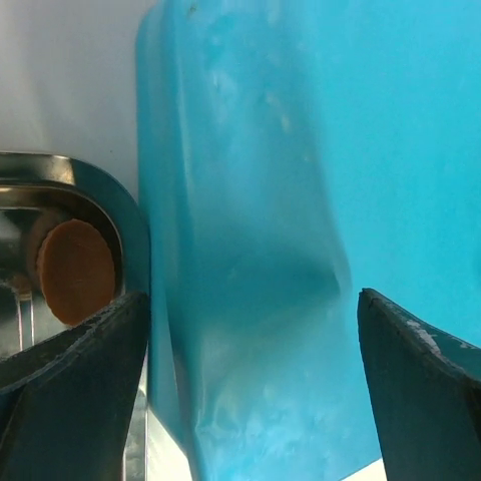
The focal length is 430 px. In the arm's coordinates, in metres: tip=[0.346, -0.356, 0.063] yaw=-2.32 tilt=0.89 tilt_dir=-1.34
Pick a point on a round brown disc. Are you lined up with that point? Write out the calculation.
Round brown disc: at (74, 266)
Where the gripper would land if lowered straight down: (251, 296)
Error right in the image ≈ -0.050 m
Error up in the image ≈ 0.011 m
Image right, in the arm's axes = (cos(yaw), sin(yaw)) = (cos(-2.32), sin(-2.32)) = (-0.681, -0.732)
Image up, in the arm's axes = (-sin(yaw), cos(yaw)) = (0.732, -0.681)
Move = error right * image right + error up * image up = -0.050 * (-0.681, -0.732) + 0.011 * (0.732, -0.681) = (0.042, 0.029) m
Goal = tip + move = (0.346, -0.356) + (0.042, 0.029) = (0.388, -0.327) m
Distance to move = sqrt(0.042^2 + 0.029^2) = 0.051 m
Lined up (within 0.02 m)? 0.051 >= 0.02, so no
